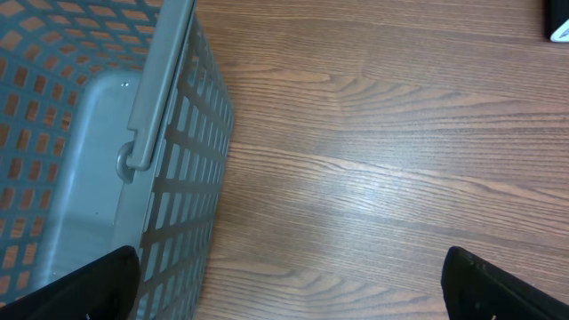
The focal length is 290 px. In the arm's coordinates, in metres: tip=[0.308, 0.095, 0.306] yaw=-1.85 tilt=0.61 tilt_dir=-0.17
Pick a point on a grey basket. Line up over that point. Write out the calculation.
Grey basket: pixel (117, 115)
Where the gripper would land: (301, 219)
Offset right in the image: about -0.283 m
Offset up in the image: about 0.154 m
Image right, in the arm's axes = (cos(yaw), sin(yaw)) = (cos(-1.85), sin(-1.85)) = (-0.276, -0.961)
Image up, in the arm's axes = (-sin(yaw), cos(yaw)) = (0.961, -0.276)
Move = offset right * image right + offset up * image up = -0.283 * (-0.276, -0.961) + 0.154 * (0.961, -0.276) = (0.226, 0.229) m
Target = tip + move = (0.308, 0.095) + (0.226, 0.229) = (0.534, 0.324) m
Distance to move = sqrt(0.226^2 + 0.229^2) = 0.322 m
Lined up before moving (within 0.02 m)? 0.322 >= 0.02, so no
